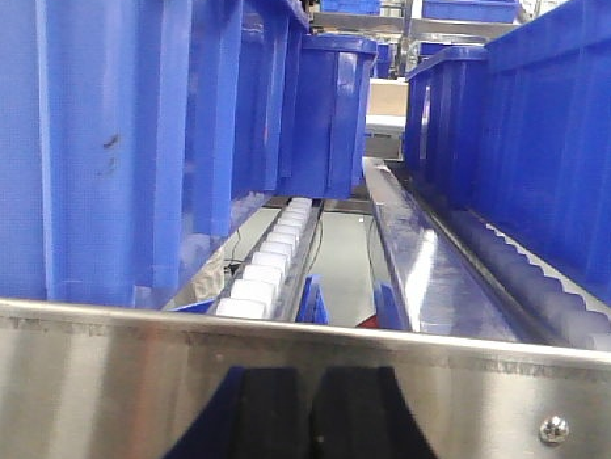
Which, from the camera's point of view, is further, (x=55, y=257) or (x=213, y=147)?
(x=213, y=147)

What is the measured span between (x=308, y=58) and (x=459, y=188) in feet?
0.68

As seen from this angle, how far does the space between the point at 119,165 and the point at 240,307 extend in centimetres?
9.5

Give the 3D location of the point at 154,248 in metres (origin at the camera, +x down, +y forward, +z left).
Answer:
(0.008, 0.277, 0.065)

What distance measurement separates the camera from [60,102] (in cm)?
23.8

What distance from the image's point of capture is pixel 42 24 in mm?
222

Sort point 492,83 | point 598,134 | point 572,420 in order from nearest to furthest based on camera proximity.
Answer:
point 572,420 < point 598,134 < point 492,83

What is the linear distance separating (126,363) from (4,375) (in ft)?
0.14

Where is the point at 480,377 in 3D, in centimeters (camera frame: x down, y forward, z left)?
(5.0, 22.1, -5.9)

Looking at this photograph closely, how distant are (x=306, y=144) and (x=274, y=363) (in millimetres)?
524

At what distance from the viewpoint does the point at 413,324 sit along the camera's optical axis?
0.29 meters

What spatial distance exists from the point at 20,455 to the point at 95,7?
0.16 metres

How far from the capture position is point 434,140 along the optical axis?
791mm

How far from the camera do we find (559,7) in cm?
42.8

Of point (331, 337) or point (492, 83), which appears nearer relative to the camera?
point (331, 337)

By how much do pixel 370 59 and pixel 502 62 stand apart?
0.557 feet

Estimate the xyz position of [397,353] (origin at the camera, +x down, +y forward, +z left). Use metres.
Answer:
(0.042, 0.223, -0.032)

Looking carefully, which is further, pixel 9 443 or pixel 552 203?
pixel 552 203

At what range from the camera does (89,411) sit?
8.74 inches

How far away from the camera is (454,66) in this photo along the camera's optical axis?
26.42 inches

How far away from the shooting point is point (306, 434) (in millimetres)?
89

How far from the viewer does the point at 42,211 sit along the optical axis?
23.7cm

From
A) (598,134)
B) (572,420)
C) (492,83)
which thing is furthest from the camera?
(492,83)
